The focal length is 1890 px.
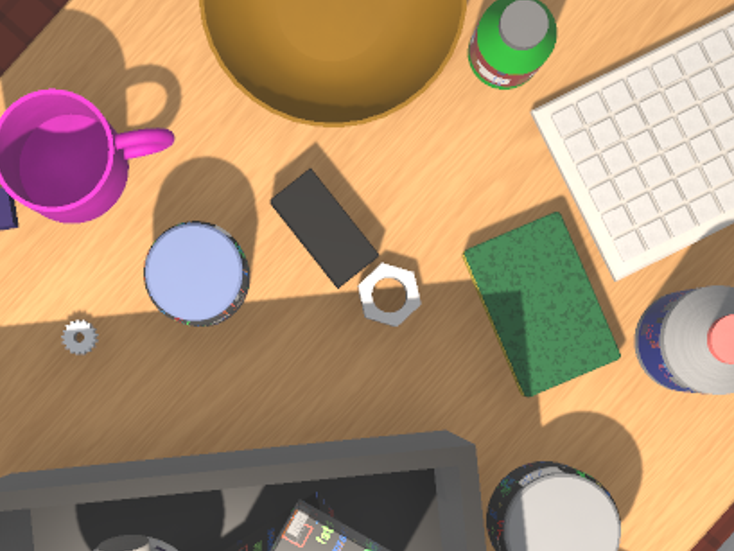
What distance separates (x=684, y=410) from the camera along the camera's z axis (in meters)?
1.304

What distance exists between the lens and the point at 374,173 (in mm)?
1304

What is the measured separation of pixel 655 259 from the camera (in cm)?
129.5

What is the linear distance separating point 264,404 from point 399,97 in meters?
0.228

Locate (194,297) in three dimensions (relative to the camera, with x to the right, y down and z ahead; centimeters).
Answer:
(-11.0, 1.4, 120.1)

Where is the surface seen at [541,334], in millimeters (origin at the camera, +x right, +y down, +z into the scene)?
(117, 40, 1278)

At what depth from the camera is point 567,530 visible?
47.31 inches

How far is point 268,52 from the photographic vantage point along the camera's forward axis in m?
1.295

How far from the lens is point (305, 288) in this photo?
1299 mm

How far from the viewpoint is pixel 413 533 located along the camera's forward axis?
1.291 m

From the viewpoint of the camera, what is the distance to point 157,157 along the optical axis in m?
1.299
